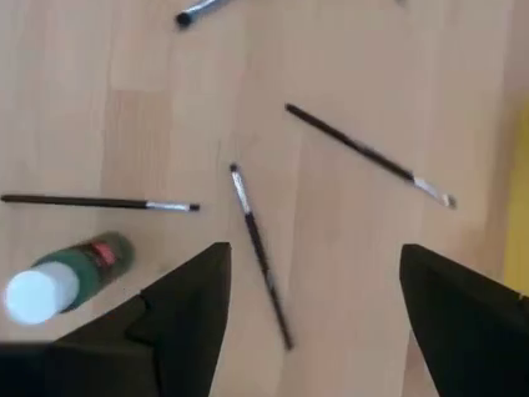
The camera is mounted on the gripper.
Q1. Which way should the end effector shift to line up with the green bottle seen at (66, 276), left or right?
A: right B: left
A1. B

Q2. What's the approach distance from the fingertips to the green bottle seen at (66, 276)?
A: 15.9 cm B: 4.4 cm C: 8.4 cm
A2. C

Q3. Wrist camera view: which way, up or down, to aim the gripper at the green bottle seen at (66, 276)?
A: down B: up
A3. A

